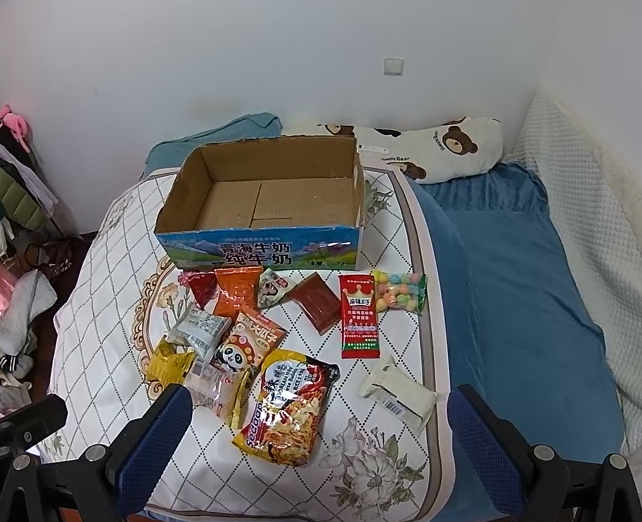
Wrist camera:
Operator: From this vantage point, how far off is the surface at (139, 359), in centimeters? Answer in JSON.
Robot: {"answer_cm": 43.0}
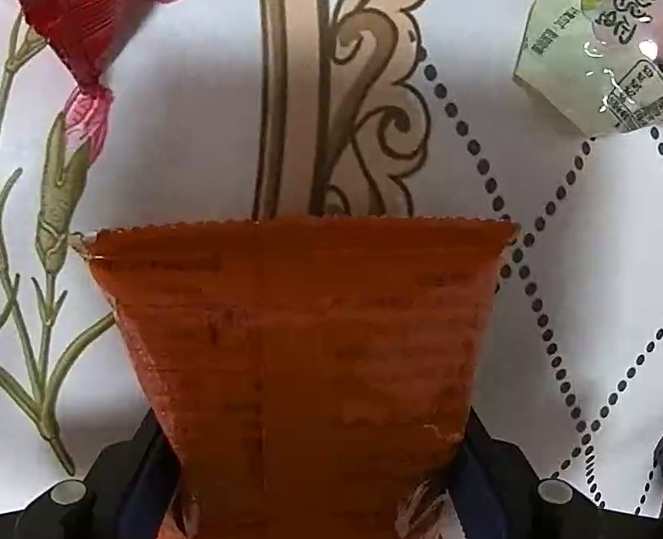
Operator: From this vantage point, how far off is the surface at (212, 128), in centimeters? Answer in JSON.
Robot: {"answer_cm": 8.4}
